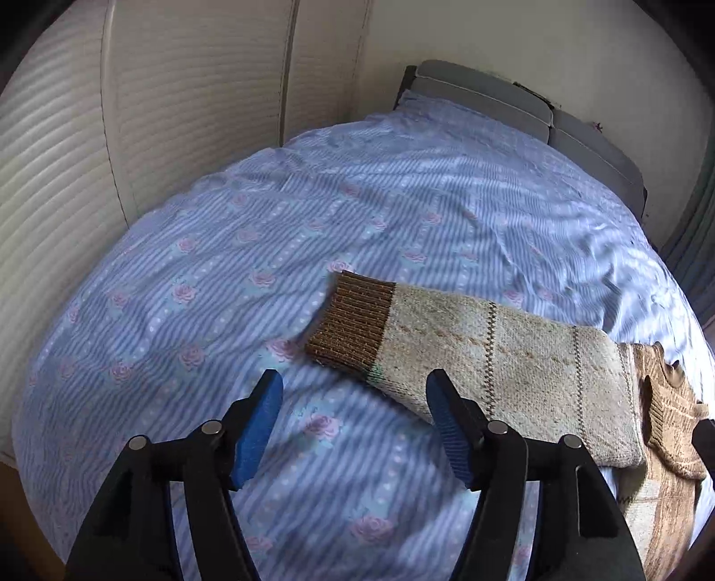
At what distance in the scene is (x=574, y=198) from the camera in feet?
1.960

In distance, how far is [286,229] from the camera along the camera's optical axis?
25.9 centimetres

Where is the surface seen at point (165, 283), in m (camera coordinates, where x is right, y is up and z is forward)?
(-0.161, 0.017, 0.195)

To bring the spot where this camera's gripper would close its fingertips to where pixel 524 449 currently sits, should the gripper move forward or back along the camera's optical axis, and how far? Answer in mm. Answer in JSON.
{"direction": "back", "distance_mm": 72}

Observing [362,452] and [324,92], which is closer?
[362,452]

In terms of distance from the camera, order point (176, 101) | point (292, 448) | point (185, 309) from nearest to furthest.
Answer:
1. point (292, 448)
2. point (185, 309)
3. point (176, 101)

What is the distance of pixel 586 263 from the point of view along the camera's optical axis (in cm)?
31.6

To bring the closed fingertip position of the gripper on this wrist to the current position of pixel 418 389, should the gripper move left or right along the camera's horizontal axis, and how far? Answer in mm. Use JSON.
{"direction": "right", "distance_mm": 40}

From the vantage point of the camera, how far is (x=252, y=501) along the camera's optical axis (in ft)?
0.354

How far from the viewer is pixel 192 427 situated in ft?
0.436

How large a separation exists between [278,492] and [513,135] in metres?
1.514

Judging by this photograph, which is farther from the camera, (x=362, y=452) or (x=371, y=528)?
(x=362, y=452)

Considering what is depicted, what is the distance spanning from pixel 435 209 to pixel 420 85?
5.016 ft

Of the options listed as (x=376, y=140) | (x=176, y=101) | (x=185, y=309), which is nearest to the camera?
(x=185, y=309)

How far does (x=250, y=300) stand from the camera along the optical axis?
0.199 m

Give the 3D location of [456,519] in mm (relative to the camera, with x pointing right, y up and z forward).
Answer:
(57, -120, 110)

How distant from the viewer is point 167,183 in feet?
2.351

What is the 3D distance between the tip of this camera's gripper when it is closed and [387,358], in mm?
48

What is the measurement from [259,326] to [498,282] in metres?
0.219

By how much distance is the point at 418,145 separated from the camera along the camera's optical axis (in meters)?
0.525

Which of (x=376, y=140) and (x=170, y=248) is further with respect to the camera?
(x=376, y=140)

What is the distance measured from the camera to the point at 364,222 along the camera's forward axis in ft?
0.918

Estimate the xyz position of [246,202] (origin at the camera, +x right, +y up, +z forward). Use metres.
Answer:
(-0.123, 0.116, 0.283)

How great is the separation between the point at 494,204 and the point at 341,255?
0.924 feet

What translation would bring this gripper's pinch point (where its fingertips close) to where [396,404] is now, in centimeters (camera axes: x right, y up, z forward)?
(2.7, -2.8, 3.0)

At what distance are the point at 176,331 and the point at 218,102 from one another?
1027 millimetres

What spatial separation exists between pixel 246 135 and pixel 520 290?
121.7 centimetres
